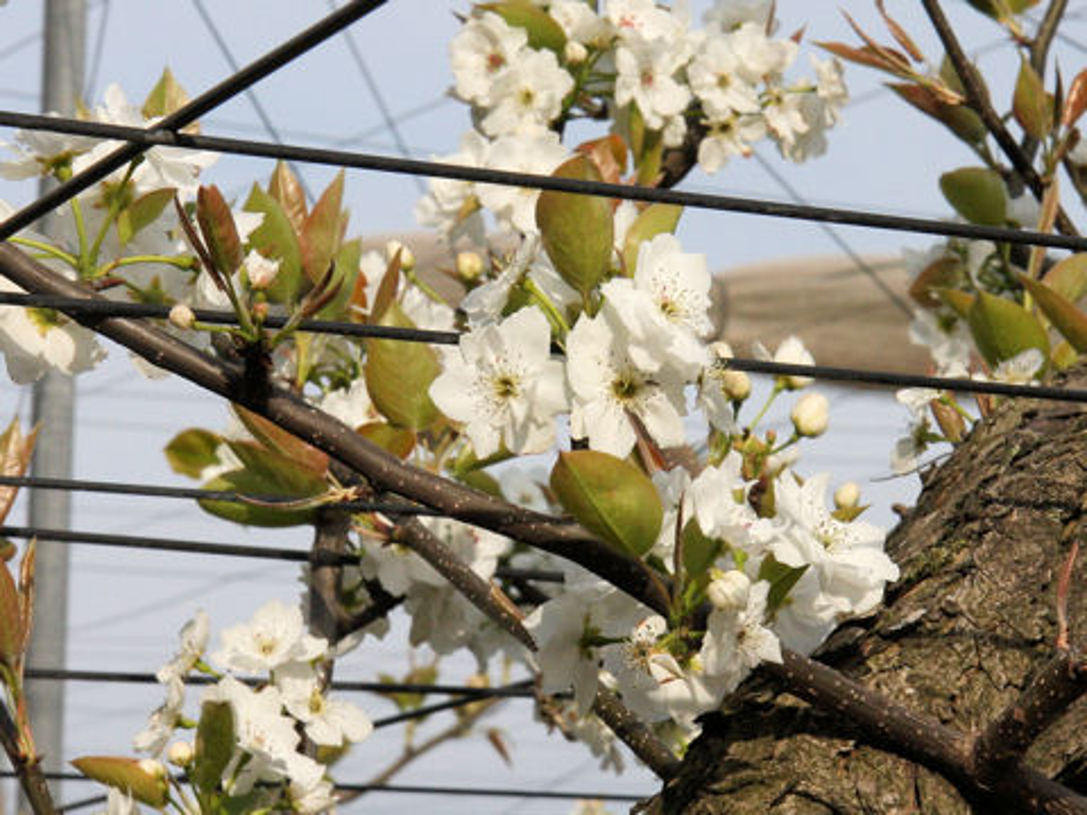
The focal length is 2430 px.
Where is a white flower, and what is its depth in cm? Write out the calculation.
Location: (503, 385)
Opposite edges: (494, 451), (521, 309)
Size in pixels = sqrt((521 - 494)^2 + (451 - 309)^2) = 145 px
Actual size: about 3.8 cm
Distance = focal length * actual size / size in pixels = 2430 * 3.8 / 145 = 63.7 cm
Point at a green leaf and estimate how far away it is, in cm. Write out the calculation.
Location: (576, 229)
Opposite edges: (569, 161), (585, 295)
Size in pixels = sqrt((585 - 569)^2 + (295 - 161)^2) = 135 px
Actual size: about 3.5 cm
Distance = focal length * actual size / size in pixels = 2430 * 3.5 / 135 = 63.0 cm
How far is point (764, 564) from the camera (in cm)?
64.5
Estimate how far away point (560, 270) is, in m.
0.638
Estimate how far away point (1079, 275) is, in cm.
89.3
